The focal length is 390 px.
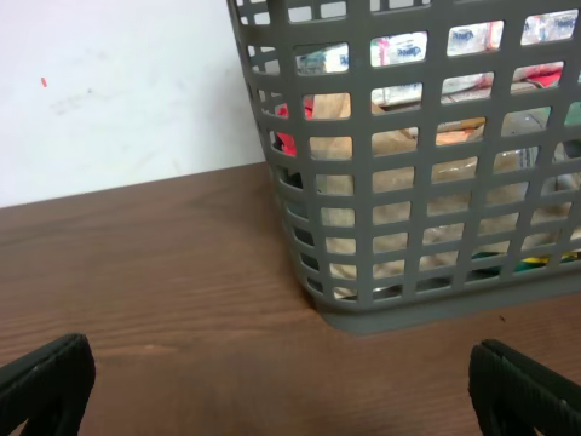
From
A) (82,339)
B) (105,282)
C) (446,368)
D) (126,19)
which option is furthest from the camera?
(126,19)

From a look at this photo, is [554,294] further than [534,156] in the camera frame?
Yes

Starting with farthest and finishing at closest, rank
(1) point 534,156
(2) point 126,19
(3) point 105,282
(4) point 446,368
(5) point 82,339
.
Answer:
(2) point 126,19 > (3) point 105,282 > (4) point 446,368 > (1) point 534,156 > (5) point 82,339

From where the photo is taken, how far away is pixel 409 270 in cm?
26.7

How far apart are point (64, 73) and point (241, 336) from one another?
1.413ft

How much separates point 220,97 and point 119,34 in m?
0.15

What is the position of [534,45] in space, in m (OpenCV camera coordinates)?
(0.116, -0.082, 0.188)

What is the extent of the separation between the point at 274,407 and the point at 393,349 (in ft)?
0.32

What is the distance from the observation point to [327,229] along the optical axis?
0.24 m

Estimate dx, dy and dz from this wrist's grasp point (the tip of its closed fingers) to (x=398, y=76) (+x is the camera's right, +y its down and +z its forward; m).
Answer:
(0.054, -0.100, 0.090)

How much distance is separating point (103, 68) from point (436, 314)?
499mm

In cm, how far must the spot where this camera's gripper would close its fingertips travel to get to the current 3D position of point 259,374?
21.1

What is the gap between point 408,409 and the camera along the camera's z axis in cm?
25.5

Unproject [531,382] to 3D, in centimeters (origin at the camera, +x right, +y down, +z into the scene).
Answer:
(4.4, 3.0, 7.2)

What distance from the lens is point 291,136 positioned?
220 millimetres

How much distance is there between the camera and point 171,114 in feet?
1.84

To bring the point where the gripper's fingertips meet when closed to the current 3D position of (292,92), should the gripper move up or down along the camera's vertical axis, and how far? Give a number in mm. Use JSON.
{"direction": "up", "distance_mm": 95}

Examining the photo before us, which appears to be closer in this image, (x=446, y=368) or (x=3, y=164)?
(x=446, y=368)

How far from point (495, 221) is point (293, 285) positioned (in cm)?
18.4

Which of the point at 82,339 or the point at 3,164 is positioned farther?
the point at 3,164

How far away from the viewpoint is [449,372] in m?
0.28

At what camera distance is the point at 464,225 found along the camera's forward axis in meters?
0.25

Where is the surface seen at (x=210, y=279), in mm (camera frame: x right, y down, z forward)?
(-81, 61, 391)

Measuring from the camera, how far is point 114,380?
0.30 metres

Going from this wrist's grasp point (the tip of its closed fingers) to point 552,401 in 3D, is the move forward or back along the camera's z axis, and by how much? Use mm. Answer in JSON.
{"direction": "back", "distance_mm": 28}

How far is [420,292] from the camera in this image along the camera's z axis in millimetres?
285

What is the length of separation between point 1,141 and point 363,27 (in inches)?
22.57
